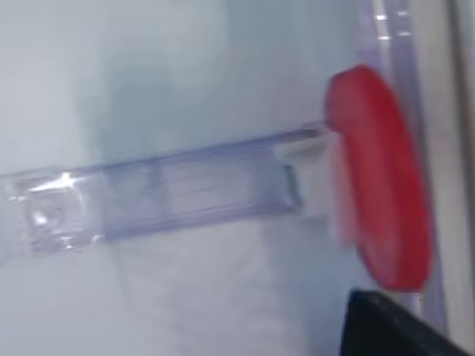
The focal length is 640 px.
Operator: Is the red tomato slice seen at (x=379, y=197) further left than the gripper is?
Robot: no
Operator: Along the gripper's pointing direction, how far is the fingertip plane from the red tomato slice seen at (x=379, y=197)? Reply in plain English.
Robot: Projected onto the approach axis, the distance from the fingertips to the red tomato slice seen at (x=379, y=197) comes to 0.090m.
